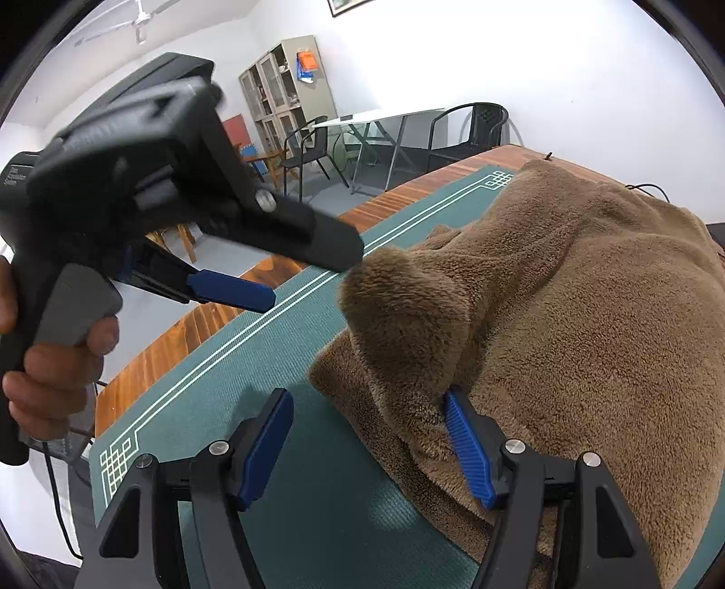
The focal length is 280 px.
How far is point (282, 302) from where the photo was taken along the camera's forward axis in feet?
0.921

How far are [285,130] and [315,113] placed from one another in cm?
58.2

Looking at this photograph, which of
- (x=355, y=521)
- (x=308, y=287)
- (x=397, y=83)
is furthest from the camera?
(x=397, y=83)

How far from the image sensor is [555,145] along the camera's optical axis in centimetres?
119.4

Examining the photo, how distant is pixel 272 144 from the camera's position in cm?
299.5

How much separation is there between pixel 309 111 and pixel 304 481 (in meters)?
3.096

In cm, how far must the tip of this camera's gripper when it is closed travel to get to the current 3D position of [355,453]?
6.3

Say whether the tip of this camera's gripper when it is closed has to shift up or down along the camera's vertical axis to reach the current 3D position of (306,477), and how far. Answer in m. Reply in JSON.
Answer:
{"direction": "down", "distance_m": 0.069}

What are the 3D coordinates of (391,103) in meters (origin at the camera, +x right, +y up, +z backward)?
(0.188, 1.860, -1.882)

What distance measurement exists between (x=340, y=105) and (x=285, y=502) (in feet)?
10.363

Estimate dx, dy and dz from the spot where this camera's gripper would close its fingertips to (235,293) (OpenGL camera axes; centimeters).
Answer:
(-8.4, 5.1, -2.7)

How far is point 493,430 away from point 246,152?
13.529 feet

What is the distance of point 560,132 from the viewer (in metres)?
1.102

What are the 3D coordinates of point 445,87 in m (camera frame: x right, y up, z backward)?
(0.552, 1.681, -1.449)

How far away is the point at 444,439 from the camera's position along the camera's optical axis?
10.2 centimetres

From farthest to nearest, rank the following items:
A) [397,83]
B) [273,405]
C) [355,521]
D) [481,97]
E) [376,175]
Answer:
[376,175] > [397,83] > [481,97] > [355,521] > [273,405]

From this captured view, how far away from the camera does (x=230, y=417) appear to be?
0.199m

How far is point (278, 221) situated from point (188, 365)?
262mm

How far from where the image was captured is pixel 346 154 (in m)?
2.392

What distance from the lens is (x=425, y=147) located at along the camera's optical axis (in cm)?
188.3

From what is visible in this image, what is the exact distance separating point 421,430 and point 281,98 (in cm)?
348.0

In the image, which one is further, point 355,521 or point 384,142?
point 384,142

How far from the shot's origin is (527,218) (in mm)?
139

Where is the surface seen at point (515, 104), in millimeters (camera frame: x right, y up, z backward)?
(929, 1361, -1194)

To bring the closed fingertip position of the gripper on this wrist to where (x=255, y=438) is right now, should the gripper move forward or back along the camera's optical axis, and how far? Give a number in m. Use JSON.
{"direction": "back", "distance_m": 0.053}

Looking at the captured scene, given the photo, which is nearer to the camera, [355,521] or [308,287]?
[355,521]

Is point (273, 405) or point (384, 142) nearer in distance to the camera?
point (273, 405)
